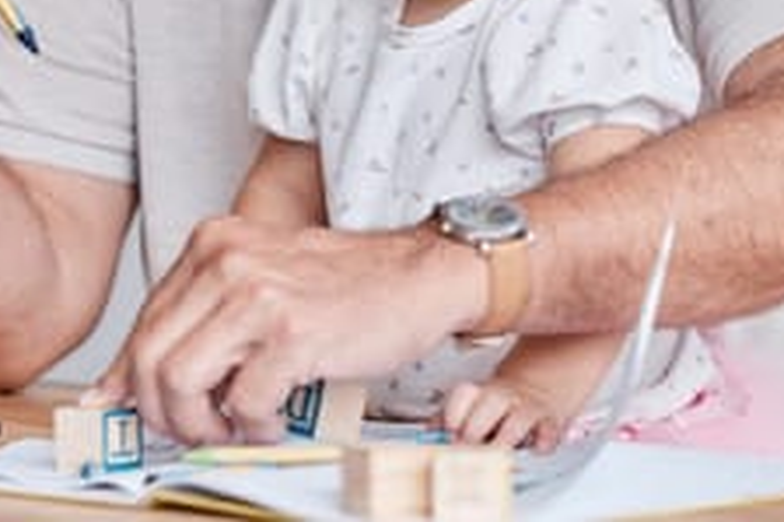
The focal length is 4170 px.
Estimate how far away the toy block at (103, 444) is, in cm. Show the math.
Edges: (52, 440), (143, 440)
Actual span ≈ 3.4 cm
Apparent span = 143 - 52 = 91 px
Distance from the camera = focal length × actual span / apparent span = 4170 × 3.4 / 91 = 155.8 cm
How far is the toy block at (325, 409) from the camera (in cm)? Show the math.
Edges: (284, 413), (365, 413)
Actual span ≈ 3.1 cm
Apparent span = 365 - 284 = 81 px
Distance from the camera = focal length × actual span / apparent span = 4170 × 3.1 / 81 = 159.6 cm
